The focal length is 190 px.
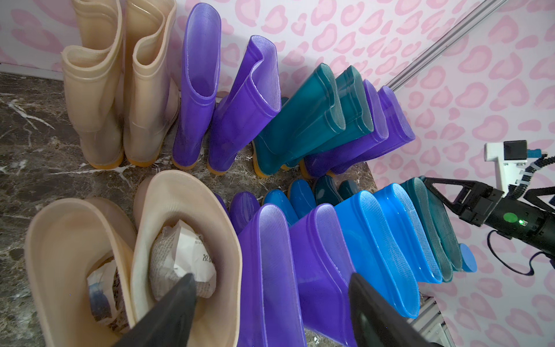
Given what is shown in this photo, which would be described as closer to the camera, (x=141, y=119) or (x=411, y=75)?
(x=141, y=119)

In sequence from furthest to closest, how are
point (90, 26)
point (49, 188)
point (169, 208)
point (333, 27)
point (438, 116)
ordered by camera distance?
point (438, 116), point (333, 27), point (49, 188), point (90, 26), point (169, 208)

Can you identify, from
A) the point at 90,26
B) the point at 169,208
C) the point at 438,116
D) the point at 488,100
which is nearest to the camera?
the point at 169,208

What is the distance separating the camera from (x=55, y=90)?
0.40 m

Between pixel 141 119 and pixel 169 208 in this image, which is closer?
pixel 169 208

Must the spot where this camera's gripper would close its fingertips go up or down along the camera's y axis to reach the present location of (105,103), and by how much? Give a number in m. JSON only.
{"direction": "up", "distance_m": 0.132}

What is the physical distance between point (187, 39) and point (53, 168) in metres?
0.34

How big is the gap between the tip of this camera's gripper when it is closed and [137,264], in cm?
11.3

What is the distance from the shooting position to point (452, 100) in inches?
25.34

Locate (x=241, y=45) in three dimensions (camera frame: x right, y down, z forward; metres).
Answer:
(-0.075, -0.303, 0.493)

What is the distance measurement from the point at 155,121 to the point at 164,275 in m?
0.22

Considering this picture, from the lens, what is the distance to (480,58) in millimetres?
585

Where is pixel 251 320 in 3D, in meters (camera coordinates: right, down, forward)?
(-0.018, 0.125, 0.176)

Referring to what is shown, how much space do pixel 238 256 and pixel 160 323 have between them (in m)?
0.11

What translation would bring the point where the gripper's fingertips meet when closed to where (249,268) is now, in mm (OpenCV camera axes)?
(-22, 39, 100)

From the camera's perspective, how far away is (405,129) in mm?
472

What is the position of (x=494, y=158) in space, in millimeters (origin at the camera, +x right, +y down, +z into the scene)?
(391, -23, 339)

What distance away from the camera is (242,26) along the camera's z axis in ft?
1.49

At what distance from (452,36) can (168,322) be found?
0.94m

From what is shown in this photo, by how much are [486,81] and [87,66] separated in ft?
3.04

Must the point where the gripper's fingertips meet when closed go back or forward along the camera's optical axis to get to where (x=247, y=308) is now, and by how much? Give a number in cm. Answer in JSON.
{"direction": "forward", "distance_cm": 8.7}

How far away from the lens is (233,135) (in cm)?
35.5

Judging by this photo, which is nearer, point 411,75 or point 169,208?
point 169,208

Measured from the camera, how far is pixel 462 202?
0.37 m

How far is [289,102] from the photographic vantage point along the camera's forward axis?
45.5cm

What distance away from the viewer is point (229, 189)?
1.622ft

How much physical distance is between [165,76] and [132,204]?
0.26m
